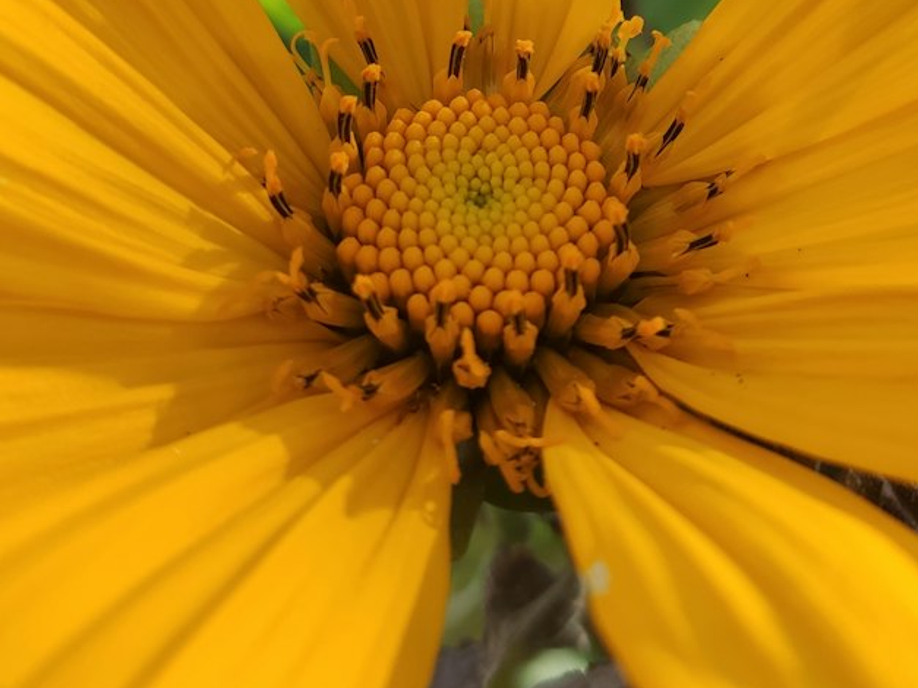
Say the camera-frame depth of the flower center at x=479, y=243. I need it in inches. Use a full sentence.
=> The flower center at x=479, y=243 sits 4.5 inches from the camera.
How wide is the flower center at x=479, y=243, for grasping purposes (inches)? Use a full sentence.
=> Edge to edge, the flower center at x=479, y=243 spans 1.0 inches.
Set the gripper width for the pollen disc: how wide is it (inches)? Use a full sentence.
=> Measured across, the pollen disc comes to 0.6 inches.
